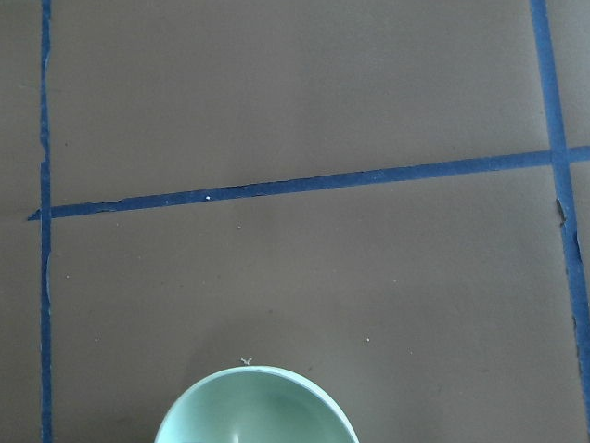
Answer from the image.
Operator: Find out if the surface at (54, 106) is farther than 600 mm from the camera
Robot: no
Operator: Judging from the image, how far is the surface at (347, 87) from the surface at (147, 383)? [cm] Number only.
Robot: 27.6
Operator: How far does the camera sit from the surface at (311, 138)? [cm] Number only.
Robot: 32.6
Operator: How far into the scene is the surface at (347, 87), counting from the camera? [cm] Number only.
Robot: 32.3
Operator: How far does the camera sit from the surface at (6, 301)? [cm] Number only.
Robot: 37.0
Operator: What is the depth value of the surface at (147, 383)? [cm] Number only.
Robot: 33.8
